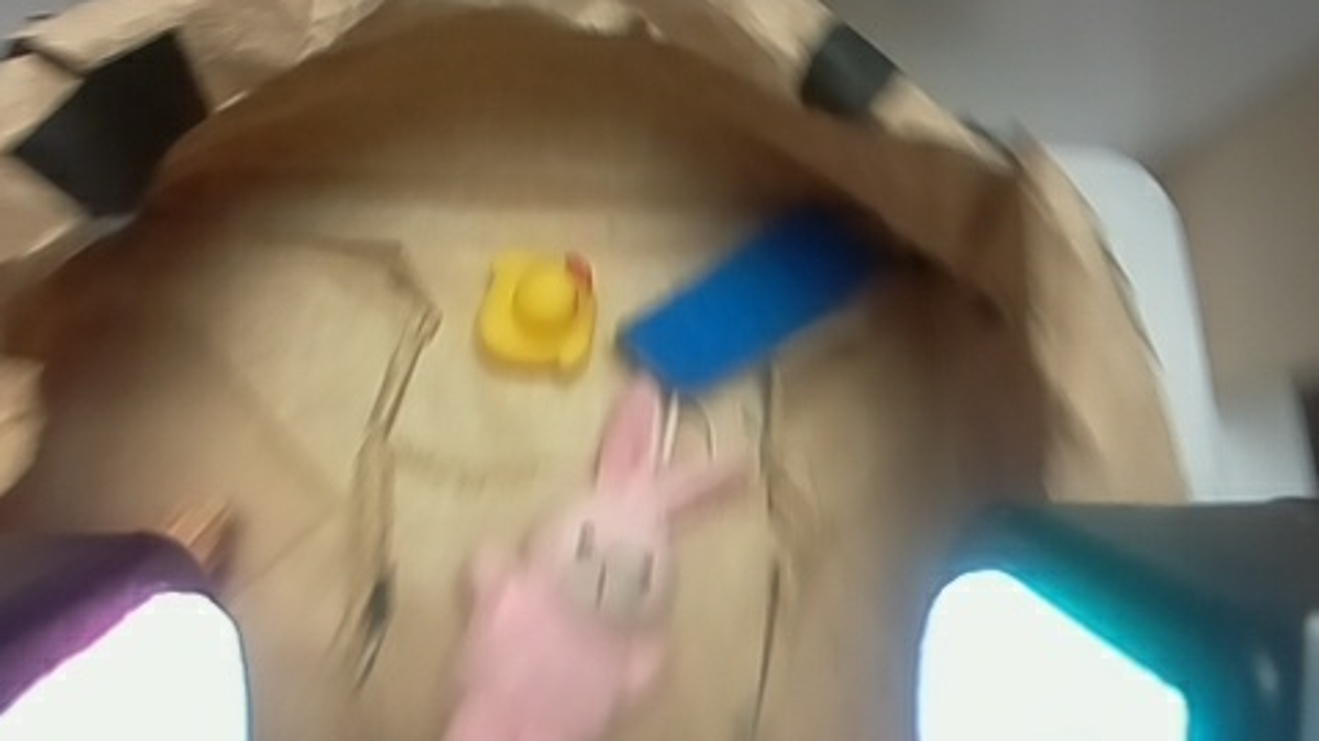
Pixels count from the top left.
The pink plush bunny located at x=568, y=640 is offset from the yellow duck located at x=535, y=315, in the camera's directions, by 0.008 meters to the right, 0.074 meters down and 0.027 meters back.
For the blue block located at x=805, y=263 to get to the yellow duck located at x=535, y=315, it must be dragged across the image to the left.
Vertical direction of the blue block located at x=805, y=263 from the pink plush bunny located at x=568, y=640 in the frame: up
